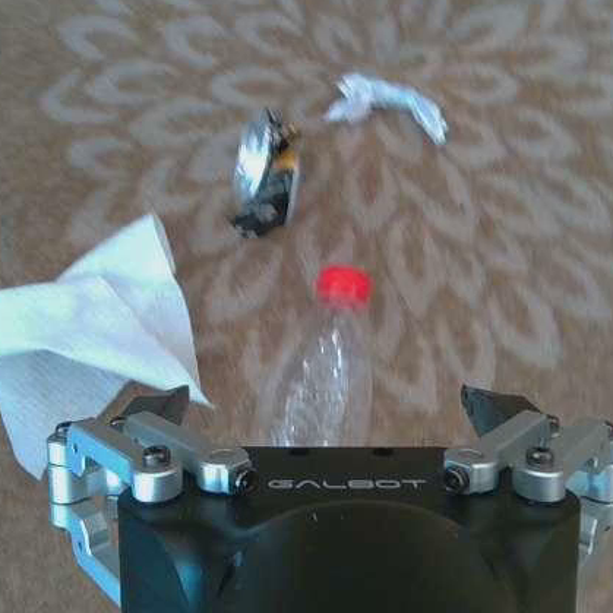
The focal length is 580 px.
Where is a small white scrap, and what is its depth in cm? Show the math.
Pixel: (386, 100)
Edges: (341, 96), (445, 119)
Span in pixels = √((445 − 341)² + (119 − 96)²) = 107 px
Real span ≈ 7.4 cm
Depth = focal length × real span ÷ span in pixels = 580 × 7.4 ÷ 107 = 40.1 cm
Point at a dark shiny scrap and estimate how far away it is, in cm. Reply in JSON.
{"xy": [264, 170], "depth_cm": 33.3}
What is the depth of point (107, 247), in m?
0.36
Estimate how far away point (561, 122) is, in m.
0.41
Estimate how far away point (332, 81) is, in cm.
41.2
